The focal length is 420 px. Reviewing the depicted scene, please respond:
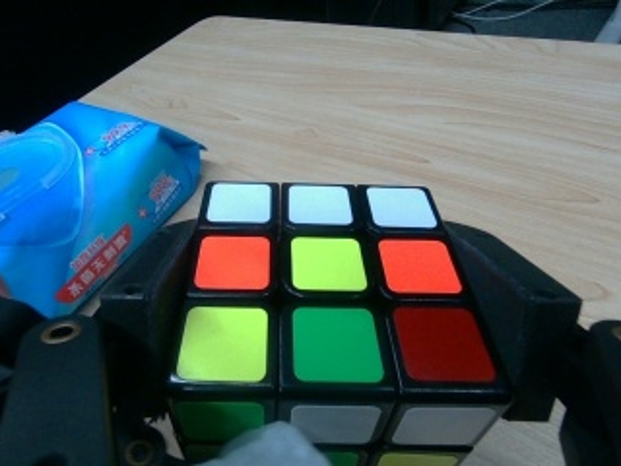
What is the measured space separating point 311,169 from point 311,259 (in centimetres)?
24.3

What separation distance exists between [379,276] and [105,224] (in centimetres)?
22.2

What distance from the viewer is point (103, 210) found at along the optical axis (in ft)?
0.81

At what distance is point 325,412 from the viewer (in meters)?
0.06

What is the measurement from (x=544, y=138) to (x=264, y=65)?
0.922 feet

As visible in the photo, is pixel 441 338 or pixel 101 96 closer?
pixel 441 338

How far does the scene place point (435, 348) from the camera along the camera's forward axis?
6.6 centimetres

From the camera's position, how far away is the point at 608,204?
9.79 inches

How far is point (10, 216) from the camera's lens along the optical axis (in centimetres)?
22.3

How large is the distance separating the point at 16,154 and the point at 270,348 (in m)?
0.29

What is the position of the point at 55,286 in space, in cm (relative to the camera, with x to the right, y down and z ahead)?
(-14.7, 3.1, 23.1)

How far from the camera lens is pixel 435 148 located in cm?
30.7

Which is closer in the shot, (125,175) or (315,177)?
(125,175)

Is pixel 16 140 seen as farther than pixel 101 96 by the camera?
No

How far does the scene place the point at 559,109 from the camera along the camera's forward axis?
12.32 inches

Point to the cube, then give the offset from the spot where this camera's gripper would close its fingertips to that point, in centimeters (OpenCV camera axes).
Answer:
(321, 292), offset (0.2, 0.3, -4.2)

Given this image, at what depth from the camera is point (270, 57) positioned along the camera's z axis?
1.501 feet

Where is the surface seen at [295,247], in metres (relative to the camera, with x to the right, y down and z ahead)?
(-0.003, 0.003, 0.078)
